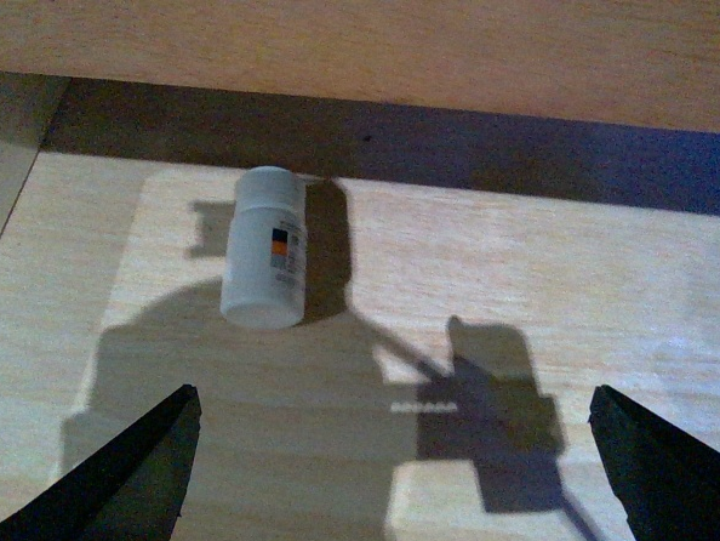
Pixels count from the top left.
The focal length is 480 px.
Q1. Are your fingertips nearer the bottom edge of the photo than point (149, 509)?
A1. no

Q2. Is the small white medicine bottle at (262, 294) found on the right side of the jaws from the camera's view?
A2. no

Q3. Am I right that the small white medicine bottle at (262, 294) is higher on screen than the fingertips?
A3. yes

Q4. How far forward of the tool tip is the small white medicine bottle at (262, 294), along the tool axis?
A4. 6.0 centimeters

